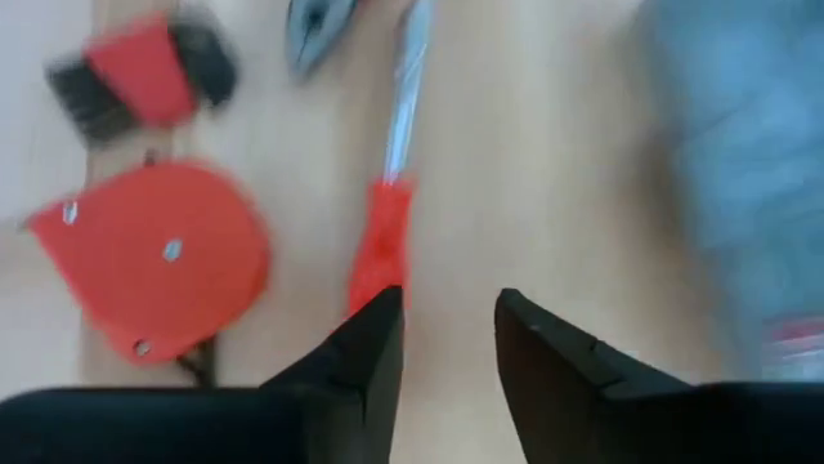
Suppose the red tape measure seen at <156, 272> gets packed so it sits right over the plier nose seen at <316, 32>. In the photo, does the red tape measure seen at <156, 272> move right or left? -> Right
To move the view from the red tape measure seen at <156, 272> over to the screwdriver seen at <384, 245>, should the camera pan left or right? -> Right
